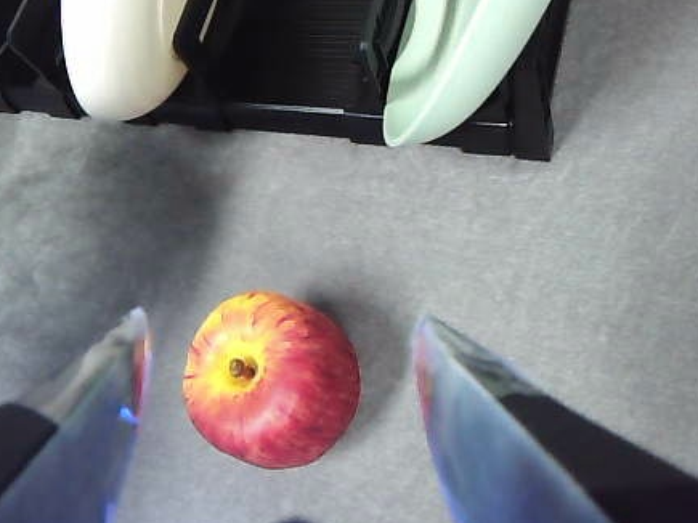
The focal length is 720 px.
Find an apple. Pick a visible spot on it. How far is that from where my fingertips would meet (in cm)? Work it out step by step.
Where the fingertips would meet: pixel (283, 336), depth ≈ 13.4 cm
Apple: pixel (273, 374), depth ≈ 27.6 cm
Forward = object depth − fingertip depth = 27.6 − 13.4 = 14.2 cm
Right of the fingertips ≈ -0.4 cm
Down from the fingertips ≈ 4.2 cm
Total distance = √(forward² + right² + down²) = √(14.2² + (-0.4)² + 4.2²) = 14.8 cm
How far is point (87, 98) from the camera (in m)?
0.327
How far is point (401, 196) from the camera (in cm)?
36.1
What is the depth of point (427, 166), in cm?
36.3
